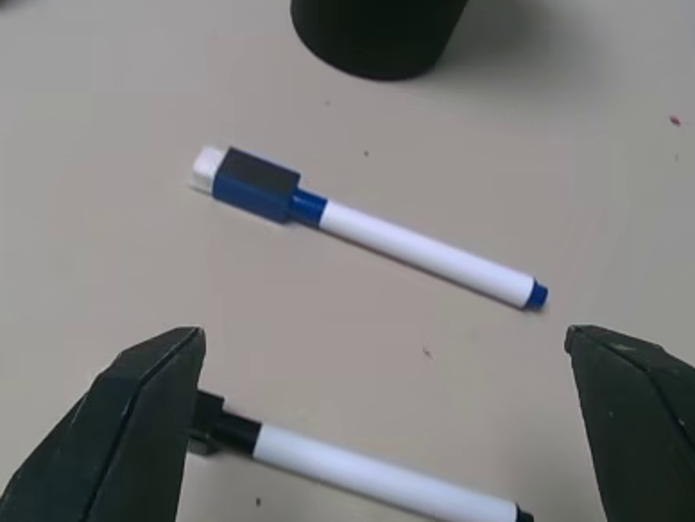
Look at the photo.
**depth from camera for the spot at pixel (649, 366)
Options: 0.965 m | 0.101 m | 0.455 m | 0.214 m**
0.101 m

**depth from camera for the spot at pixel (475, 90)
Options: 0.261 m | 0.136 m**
0.261 m

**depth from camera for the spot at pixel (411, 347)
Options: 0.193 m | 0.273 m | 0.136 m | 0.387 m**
0.193 m

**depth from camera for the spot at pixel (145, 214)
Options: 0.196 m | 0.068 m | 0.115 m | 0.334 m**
0.196 m

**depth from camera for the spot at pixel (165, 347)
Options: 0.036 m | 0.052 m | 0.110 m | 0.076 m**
0.110 m

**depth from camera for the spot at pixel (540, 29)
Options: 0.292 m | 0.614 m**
0.292 m

